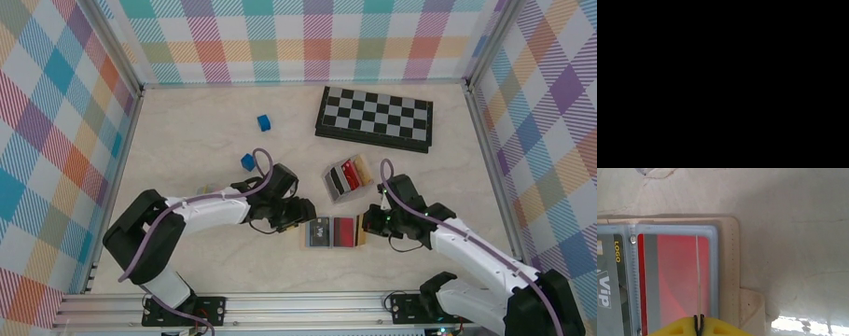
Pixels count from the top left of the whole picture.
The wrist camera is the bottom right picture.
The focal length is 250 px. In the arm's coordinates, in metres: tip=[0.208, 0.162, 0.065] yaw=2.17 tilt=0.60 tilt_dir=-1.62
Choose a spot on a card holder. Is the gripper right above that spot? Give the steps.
Card holder: at (731, 264)
Going straight down, the gripper lands at: (745, 289)
Offset right in the picture ≈ -0.008 m
Offset up in the picture ≈ 0.014 m
Picture right, in the arm's axes = (cos(yaw), sin(yaw)) = (cos(2.17), sin(2.17)) = (-0.564, 0.826)
Picture up, in the arm's axes = (-sin(yaw), cos(yaw)) = (-0.826, -0.564)
Move = offset right × picture right + offset up × picture up = -0.008 × (-0.564, 0.826) + 0.014 × (-0.826, -0.564) = (-0.007, -0.015) m
Target = tip + move = (0.208, 0.162) + (-0.007, -0.015) = (0.201, 0.147) m
Length of the move = √((-0.007)² + (-0.015)²) = 0.017 m
Lined up (within 0.02 m)? 0.017 < 0.02, so yes
